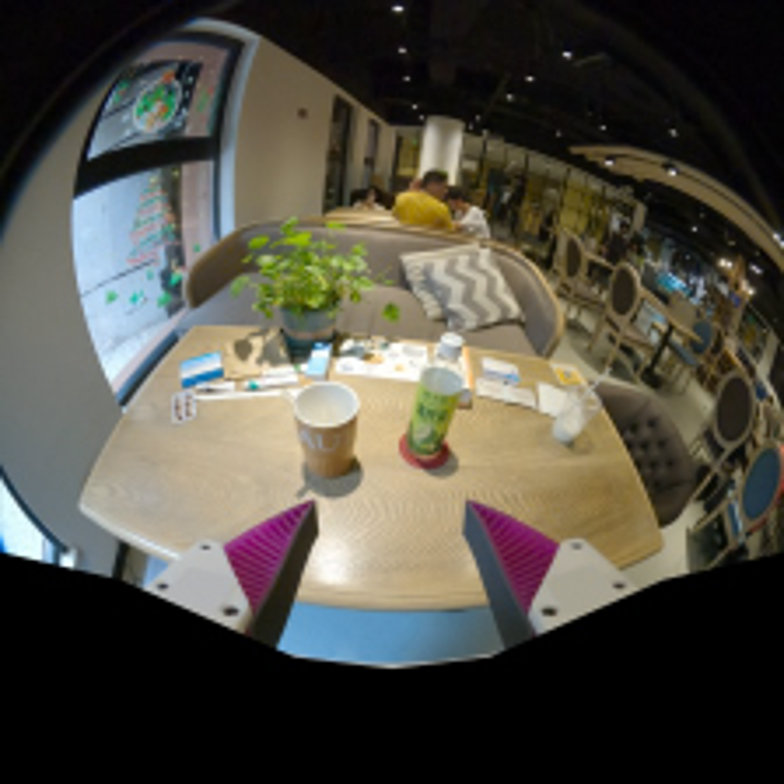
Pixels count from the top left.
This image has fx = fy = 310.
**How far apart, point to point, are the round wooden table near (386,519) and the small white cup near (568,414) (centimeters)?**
40.6 cm

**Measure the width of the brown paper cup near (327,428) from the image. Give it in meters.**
0.073 m

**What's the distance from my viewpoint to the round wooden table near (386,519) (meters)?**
0.417 m

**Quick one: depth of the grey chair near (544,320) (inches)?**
49.7 in

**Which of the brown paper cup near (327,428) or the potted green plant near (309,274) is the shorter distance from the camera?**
the brown paper cup

